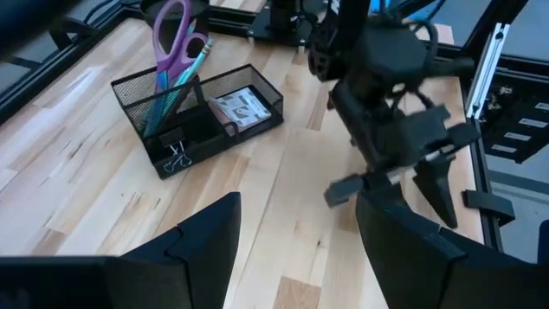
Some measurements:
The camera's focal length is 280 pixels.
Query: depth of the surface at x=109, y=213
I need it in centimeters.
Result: Approx. 36.0 centimeters
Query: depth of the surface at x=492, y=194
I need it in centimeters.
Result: Approx. 37.4 centimeters
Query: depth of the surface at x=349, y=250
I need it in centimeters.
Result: Approx. 33.6 centimeters
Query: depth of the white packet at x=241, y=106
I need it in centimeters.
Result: Approx. 45.7 centimeters
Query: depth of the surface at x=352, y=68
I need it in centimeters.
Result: Approx. 29.5 centimeters
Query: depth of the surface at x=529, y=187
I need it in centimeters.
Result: Approx. 128.2 centimeters
